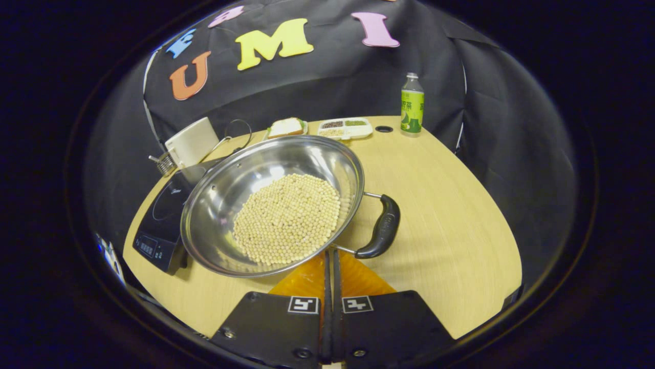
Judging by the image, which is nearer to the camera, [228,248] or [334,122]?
[228,248]

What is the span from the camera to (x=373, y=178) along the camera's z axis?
0.29 metres

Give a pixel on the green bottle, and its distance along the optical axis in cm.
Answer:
(412, 104), 32.8 cm

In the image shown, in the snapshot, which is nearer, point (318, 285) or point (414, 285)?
point (318, 285)

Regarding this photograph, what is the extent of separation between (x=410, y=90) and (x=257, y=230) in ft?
1.54

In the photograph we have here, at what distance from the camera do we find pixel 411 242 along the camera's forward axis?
0.591ft

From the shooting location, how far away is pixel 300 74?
546 millimetres

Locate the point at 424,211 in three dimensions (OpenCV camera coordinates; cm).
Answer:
(14.2, 3.8, 21.2)

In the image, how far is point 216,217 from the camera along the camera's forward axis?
0.22 meters

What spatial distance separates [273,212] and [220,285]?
0.505 feet

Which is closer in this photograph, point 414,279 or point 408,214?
point 414,279

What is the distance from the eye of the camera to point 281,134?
1.505 ft

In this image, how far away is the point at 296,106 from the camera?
2.156 ft

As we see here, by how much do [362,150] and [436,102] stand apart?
58.7cm

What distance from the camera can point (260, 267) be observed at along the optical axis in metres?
0.16

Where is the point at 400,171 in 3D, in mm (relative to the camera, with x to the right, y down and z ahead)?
(139, -38, 294)

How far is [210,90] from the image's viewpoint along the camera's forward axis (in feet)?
1.70

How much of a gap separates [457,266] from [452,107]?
2.747ft
